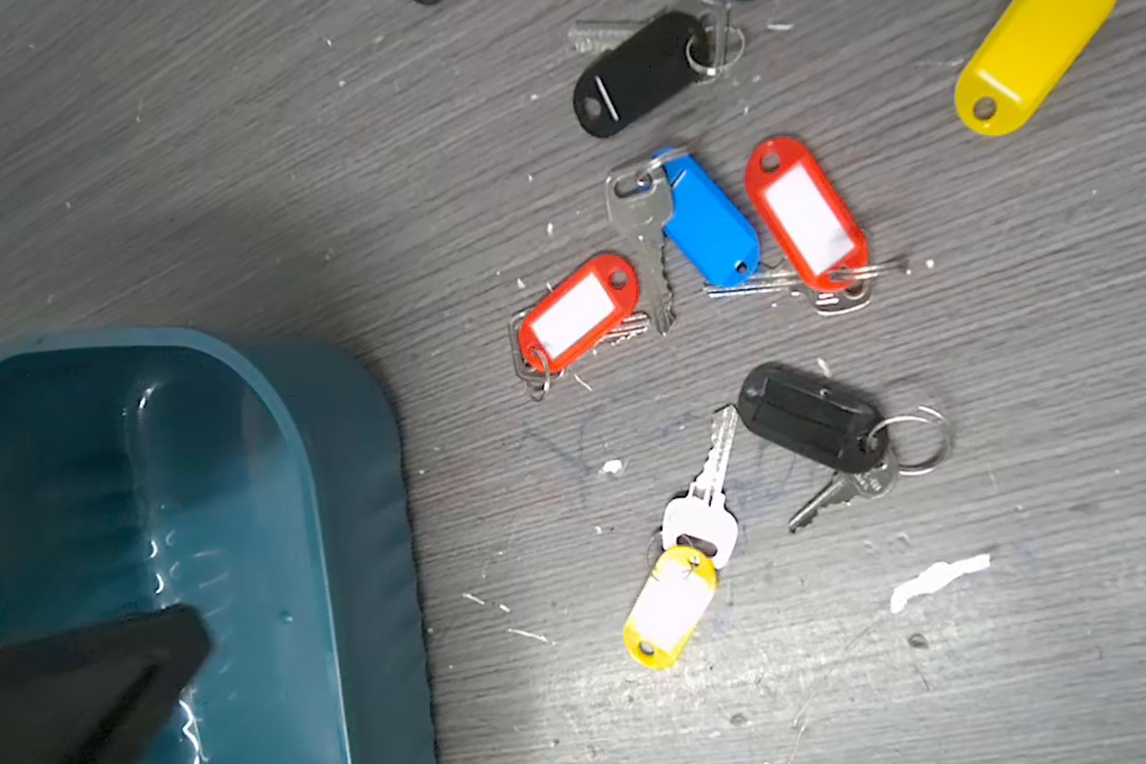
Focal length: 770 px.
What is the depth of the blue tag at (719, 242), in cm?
24.2
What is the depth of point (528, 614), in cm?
30.2
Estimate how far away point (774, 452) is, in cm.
25.9
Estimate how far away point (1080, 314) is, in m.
0.22
